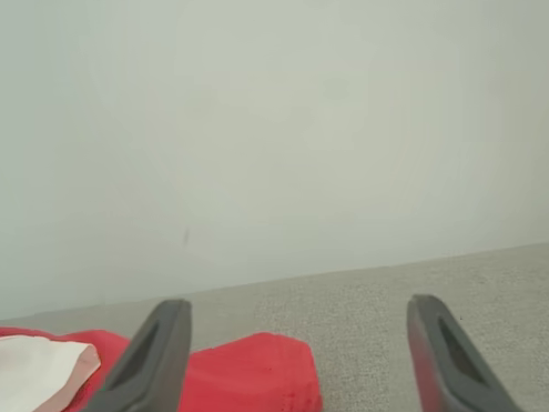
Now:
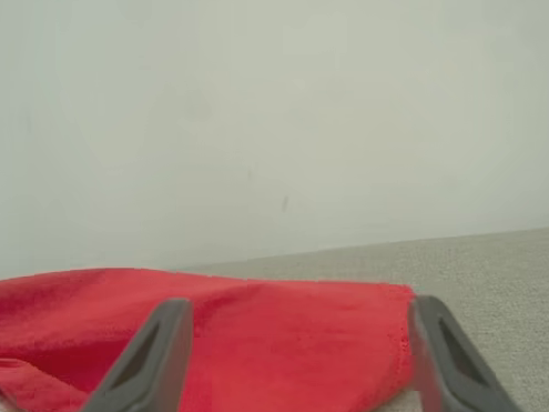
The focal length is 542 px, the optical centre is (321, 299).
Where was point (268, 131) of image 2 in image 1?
[166, 166]
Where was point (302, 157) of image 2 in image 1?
[202, 191]
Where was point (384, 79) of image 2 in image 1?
[280, 114]
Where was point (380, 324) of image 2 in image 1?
[252, 375]
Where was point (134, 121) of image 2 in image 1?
[24, 157]
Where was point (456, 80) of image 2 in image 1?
[350, 116]
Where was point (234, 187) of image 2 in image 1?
[134, 222]
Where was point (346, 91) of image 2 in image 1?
[243, 126]
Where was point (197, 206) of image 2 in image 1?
[96, 242]
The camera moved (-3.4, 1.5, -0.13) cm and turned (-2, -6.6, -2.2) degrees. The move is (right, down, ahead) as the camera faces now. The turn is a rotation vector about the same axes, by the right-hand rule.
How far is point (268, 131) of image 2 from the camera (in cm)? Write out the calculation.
In image 1: (166, 166)
Lens distortion: small
With the camera's turn undone = (166, 166) rotated by (2, 6.6, 2.2) degrees = (236, 145)
Shift in x = 236 - 268 = -32 px
Pixels from centre = 236 - 321 = -85 px
Depth = (focal length · move right - pixels from centre · move ahead) / shift = (542 · (-3.4) - (-85) · (-0.13)) / (-32) = (-1842.8 - 11.05) / (-32) = -1853.85 / (-32) = 57.9 cm
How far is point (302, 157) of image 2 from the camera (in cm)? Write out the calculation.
In image 1: (202, 191)
Lens distortion: small
With the camera's turn undone = (202, 191) rotated by (2, 6.6, 2.2) degrees = (270, 170)
Shift in x = 270 - 302 = -32 px
Pixels from centre = 270 - 321 = -51 px
Depth = (focal length · move right - pixels from centre · move ahead) / shift = (542 · (-3.4) - (-51) · (-0.13)) / (-32) = (-1842.8 - 6.63) / (-32) = -1849.43 / (-32) = 57.8 cm
